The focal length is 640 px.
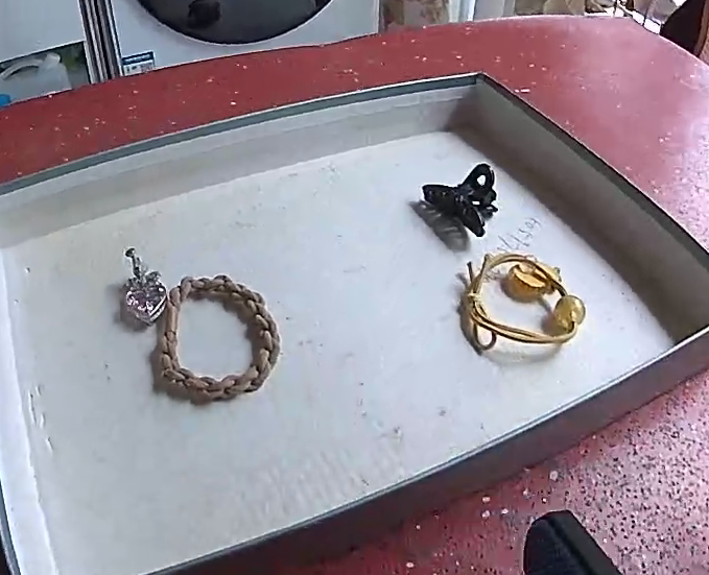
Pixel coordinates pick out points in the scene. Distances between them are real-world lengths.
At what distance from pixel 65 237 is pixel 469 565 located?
0.782 ft

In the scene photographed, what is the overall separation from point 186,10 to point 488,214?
1.065m

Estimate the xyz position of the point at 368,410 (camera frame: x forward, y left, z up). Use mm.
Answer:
(231, -5, -44)

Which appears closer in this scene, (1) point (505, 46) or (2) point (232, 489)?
(2) point (232, 489)

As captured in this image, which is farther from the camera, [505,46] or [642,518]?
[505,46]

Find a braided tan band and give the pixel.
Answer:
(214,338)

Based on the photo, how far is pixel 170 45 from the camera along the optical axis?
1.201 m

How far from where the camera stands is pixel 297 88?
424mm

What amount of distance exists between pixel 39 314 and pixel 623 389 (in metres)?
0.240

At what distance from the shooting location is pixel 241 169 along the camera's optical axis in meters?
0.332

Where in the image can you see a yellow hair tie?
(520, 307)

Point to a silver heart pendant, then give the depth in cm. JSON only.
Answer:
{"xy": [141, 294], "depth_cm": 26.2}

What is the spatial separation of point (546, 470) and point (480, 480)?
0.113 ft

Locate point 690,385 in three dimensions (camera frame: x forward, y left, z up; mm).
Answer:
(252, -148, -40)

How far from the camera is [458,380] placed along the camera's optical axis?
0.798ft

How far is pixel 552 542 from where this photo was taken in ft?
0.325

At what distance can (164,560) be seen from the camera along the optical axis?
184mm

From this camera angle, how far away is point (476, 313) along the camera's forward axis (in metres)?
0.261

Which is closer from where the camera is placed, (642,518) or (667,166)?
(642,518)

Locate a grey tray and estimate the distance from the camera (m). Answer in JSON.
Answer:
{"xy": [645, 378], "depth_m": 0.217}

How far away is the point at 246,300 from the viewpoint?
0.850ft
